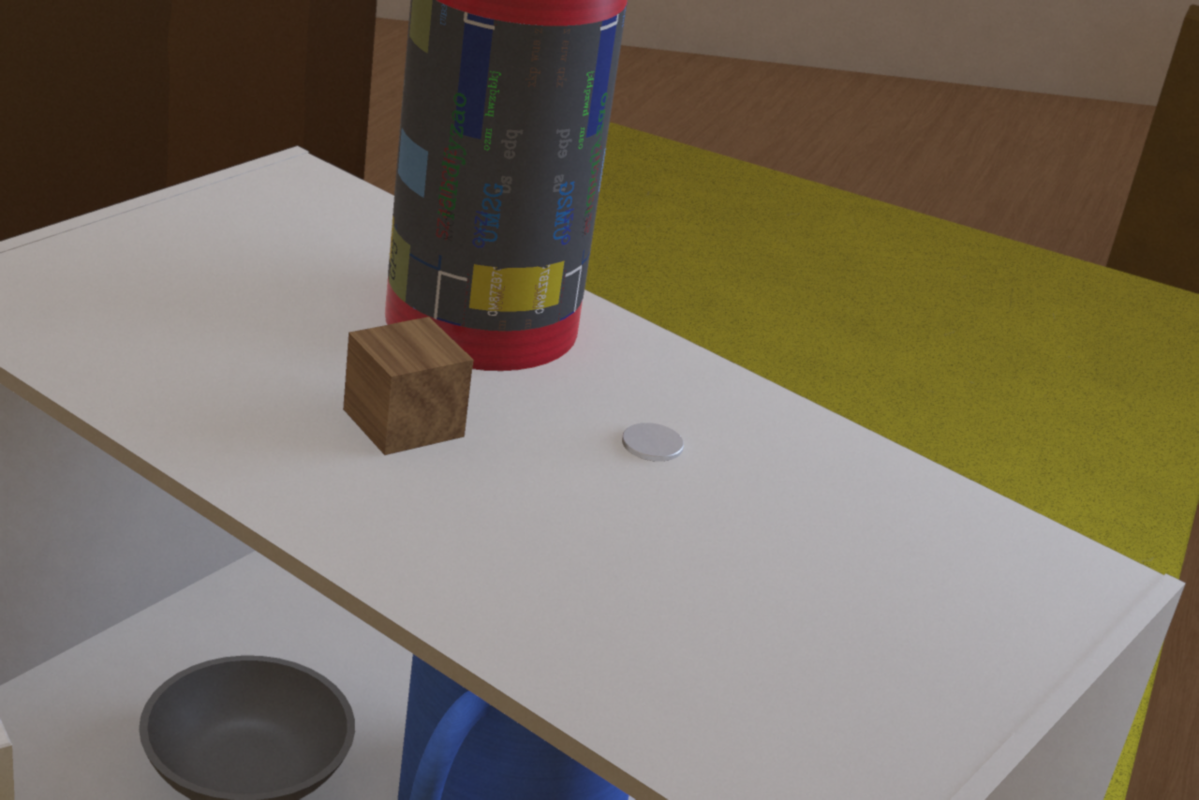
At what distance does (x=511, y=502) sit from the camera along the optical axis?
20.41 inches

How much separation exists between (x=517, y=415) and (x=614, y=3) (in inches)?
5.07

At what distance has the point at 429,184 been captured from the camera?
553 millimetres

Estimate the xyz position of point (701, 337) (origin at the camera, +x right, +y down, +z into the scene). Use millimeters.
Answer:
(79, -49, 1404)

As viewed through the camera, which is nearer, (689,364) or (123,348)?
(123,348)

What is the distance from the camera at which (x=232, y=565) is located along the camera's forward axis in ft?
2.54

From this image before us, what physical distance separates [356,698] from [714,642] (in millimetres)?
274

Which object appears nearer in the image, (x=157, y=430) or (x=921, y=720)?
(x=921, y=720)

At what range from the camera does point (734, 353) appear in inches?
54.70

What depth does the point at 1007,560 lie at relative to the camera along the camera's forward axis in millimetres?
527

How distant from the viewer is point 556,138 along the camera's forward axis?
21.34 inches

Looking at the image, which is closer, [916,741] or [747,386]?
[916,741]

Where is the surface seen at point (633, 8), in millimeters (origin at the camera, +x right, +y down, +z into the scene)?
(74, -849, 3901)

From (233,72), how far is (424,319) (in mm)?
1116

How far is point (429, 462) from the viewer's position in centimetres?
53.0

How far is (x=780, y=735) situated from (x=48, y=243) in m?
0.32

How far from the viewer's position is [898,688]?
1.541ft
